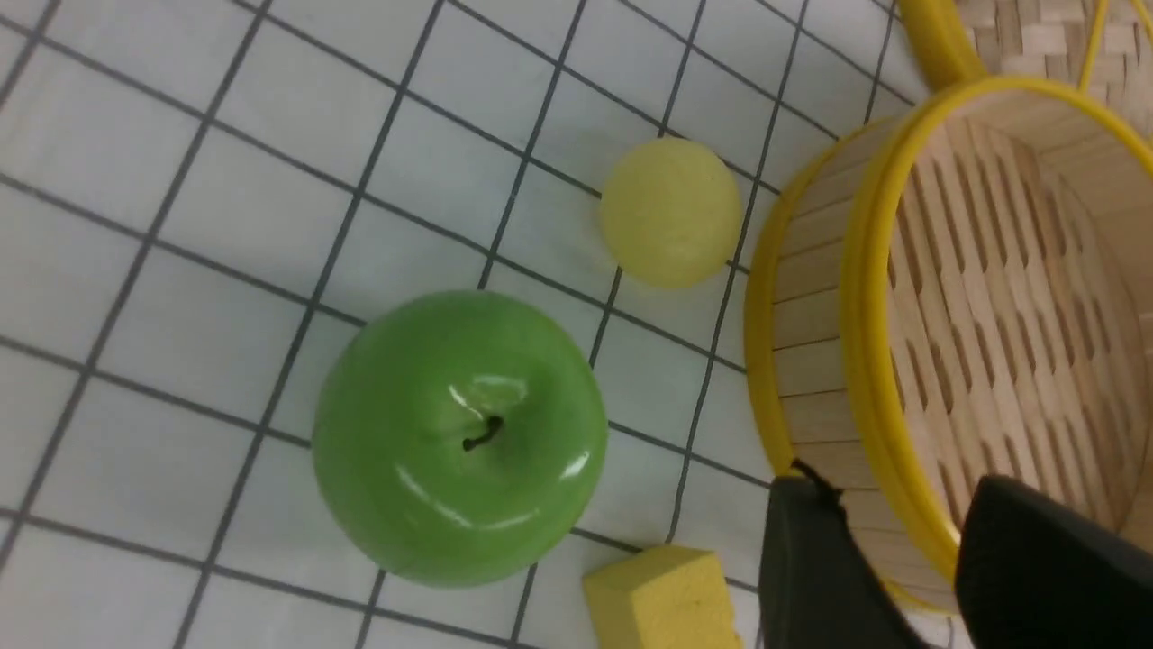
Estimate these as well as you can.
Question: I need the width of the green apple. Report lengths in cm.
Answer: 7.6

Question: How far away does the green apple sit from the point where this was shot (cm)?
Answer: 19.7

